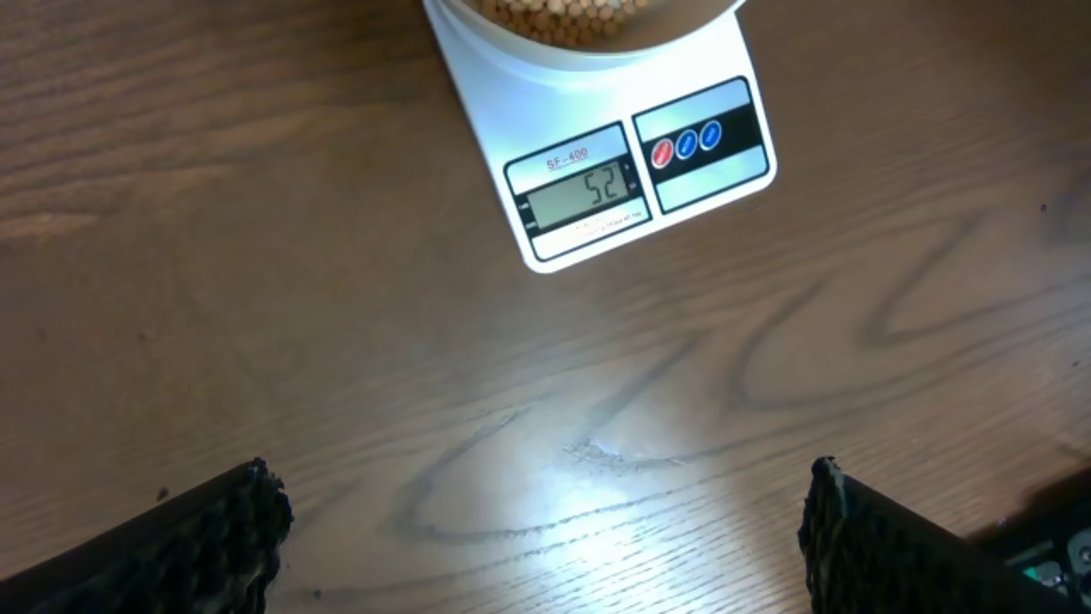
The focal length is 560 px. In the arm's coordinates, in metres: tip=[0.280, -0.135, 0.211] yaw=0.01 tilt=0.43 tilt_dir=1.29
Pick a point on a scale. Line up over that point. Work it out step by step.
Scale: pixel (626, 145)
Spot straight below the gripper: (498, 350)
Error right in the image: about 0.065 m
Error up in the image: about 0.110 m
Image right, in the arm's axes = (cos(yaw), sin(yaw)) = (cos(0.01), sin(0.01)) = (1.000, 0.010)
Image up, in the arm's axes = (-sin(yaw), cos(yaw)) = (-0.010, 1.000)
Move = error right * image right + error up * image up = 0.065 * (1.000, 0.010) + 0.110 * (-0.010, 1.000) = (0.064, 0.111) m
Target = tip + move = (0.280, -0.135) + (0.064, 0.111) = (0.344, -0.024) m
Length of the move = sqrt(0.064^2 + 0.111^2) = 0.128 m
Already lined up (within 0.02 m)? 0.128 >= 0.02, so no
